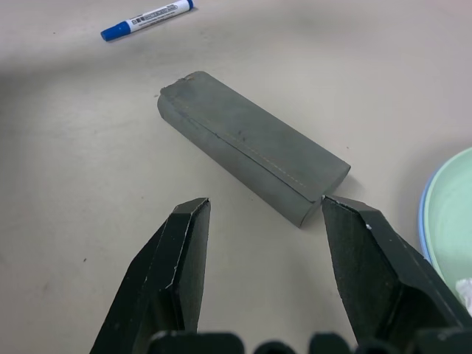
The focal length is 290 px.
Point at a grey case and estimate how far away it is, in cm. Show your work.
Location: (251, 144)
Endpoints: (225, 168), (269, 113)
Apparent size = √((269 - 225)² + (168 - 113)²) = 70 px
Actual size ≈ 4.9 cm
Depth = focal length × actual size / apparent size = 290 × 4.9 / 70 = 20.3 cm
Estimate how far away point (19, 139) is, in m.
0.218
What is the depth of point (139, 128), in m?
0.229
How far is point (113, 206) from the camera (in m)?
0.186
